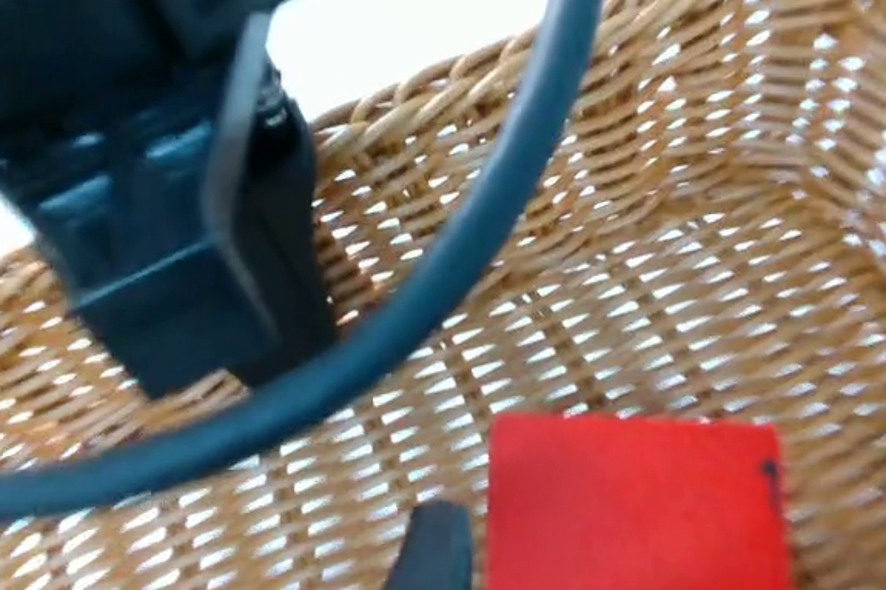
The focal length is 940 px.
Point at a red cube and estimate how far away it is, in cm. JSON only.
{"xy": [638, 533], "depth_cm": 16.7}
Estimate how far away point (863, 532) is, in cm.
21.3
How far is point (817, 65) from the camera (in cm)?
22.8
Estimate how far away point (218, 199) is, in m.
0.12
